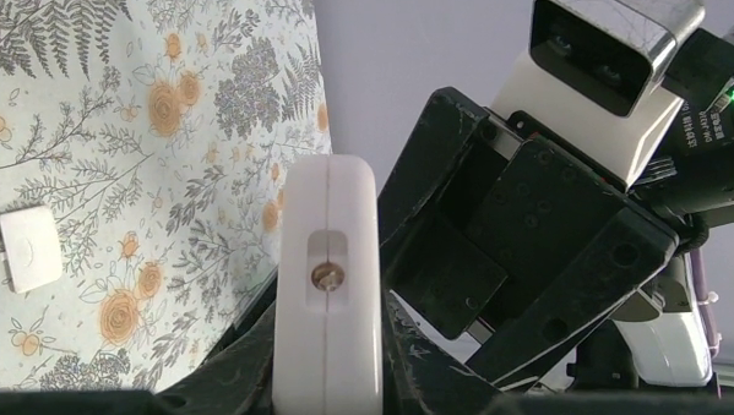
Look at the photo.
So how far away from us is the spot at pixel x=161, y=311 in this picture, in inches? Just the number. 17.2
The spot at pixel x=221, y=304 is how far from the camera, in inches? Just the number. 20.7
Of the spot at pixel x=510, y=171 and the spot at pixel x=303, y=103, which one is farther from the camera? spot at pixel x=303, y=103
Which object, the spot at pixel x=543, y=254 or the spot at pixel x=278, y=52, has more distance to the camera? spot at pixel x=278, y=52
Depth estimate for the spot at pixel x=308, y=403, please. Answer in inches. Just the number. 3.2
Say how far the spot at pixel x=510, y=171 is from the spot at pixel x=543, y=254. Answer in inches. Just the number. 1.3
